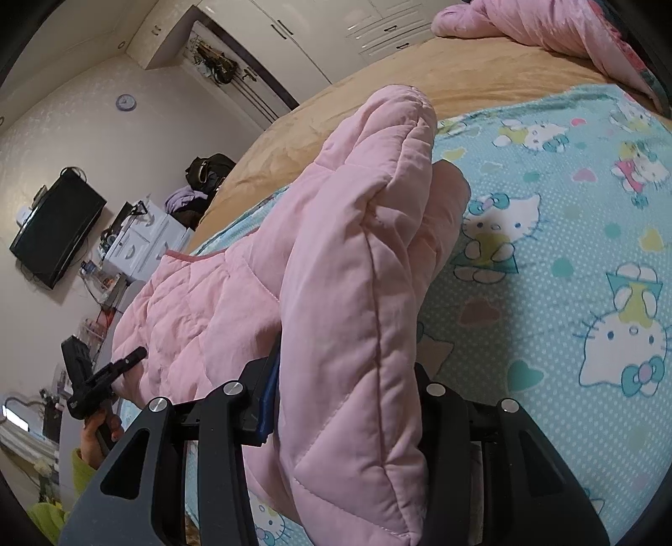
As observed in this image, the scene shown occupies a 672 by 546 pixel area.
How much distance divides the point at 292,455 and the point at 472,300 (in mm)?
188

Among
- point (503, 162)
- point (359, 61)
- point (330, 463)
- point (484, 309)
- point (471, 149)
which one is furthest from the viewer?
point (359, 61)

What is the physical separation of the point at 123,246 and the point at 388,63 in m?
1.827

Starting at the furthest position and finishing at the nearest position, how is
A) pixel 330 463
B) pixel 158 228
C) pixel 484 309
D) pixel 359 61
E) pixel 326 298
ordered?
pixel 359 61 > pixel 158 228 > pixel 484 309 > pixel 326 298 > pixel 330 463

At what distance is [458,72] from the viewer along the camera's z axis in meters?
0.459

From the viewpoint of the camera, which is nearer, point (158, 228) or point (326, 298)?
point (326, 298)

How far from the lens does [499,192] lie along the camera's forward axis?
0.230 m

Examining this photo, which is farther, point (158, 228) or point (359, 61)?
point (359, 61)

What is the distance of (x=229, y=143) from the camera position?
259.2 cm

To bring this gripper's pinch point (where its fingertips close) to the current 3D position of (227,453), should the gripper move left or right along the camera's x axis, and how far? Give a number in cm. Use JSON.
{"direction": "left", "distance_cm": 2.7}

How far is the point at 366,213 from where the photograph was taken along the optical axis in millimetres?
84

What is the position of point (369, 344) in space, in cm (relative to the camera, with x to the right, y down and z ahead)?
(1.0, 1.9, 6.9)

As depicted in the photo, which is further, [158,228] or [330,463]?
[158,228]

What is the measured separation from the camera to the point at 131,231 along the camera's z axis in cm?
127.1

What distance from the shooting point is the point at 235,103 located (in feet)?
8.451

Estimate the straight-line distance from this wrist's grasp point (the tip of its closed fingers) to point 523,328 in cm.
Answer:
14.5

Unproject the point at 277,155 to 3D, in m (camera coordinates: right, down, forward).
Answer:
(-0.203, -0.436, 0.840)

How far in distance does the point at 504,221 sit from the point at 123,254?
1.783m

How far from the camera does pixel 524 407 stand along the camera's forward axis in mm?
124

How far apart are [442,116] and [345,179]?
1.354ft

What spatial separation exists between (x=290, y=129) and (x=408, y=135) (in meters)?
1.171

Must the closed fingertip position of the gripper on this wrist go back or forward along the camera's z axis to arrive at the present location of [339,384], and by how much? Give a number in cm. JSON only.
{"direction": "back", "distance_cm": 6.1}

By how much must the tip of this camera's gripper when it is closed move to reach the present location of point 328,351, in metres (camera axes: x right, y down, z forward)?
(-0.003, -0.015, -0.057)

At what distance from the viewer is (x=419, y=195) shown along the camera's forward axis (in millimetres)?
89

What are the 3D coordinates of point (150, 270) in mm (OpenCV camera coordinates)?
(-1172, -37, 1346)

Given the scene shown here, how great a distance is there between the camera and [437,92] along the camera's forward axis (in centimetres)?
44.6
